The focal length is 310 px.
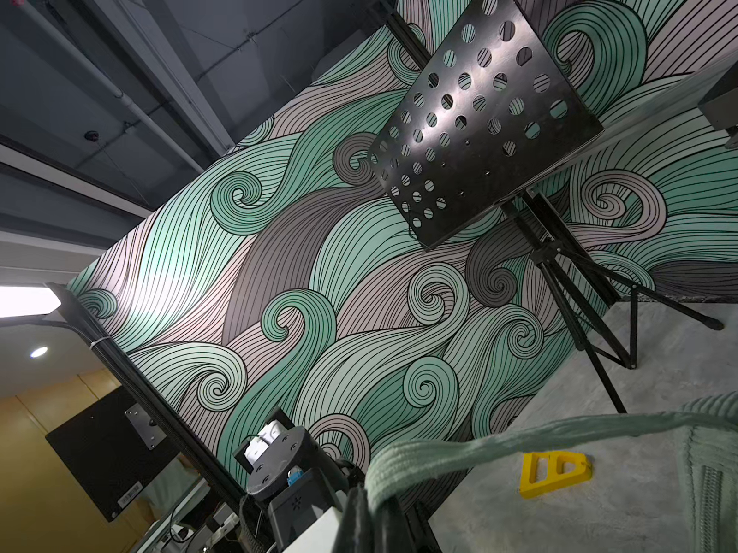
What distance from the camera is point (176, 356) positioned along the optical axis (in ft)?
2.420

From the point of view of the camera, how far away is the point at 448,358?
0.801m

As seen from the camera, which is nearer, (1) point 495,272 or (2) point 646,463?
(2) point 646,463

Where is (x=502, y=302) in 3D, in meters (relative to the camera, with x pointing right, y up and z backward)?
(0.351, -0.064, -0.820)

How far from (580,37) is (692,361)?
0.586m

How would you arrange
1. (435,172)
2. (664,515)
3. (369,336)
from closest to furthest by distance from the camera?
1. (664,515)
2. (435,172)
3. (369,336)

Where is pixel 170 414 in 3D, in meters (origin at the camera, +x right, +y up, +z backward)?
(-0.460, -0.298, -0.720)

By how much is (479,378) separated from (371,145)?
617 millimetres

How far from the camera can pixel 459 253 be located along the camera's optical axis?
812mm

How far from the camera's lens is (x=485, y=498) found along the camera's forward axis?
2.075ft

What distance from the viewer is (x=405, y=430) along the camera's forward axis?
0.784m

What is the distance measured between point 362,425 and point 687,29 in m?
0.905

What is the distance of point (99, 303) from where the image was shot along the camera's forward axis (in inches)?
28.62

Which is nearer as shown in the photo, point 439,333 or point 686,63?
point 686,63

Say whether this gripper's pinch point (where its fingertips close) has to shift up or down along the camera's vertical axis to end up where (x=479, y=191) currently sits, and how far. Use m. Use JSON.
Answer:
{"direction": "up", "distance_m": 0.199}

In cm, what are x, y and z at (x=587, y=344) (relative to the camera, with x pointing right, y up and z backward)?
(43.4, -12.7, -61.8)

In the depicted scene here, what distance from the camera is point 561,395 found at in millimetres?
713

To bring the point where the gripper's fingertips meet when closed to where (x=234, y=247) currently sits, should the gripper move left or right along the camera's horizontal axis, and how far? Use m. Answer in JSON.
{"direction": "left", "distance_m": 0.329}

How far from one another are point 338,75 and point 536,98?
526 mm

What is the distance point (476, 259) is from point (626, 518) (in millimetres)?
527

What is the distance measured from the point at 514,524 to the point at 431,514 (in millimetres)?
218

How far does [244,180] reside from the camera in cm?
76.3

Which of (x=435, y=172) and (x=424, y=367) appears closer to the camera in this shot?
(x=435, y=172)

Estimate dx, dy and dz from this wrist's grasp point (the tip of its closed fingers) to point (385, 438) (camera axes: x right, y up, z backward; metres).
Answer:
(0.041, -0.327, -0.683)

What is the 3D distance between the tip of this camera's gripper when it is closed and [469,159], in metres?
0.571

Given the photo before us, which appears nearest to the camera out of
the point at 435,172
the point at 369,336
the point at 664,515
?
the point at 664,515

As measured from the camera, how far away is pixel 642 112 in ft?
1.792
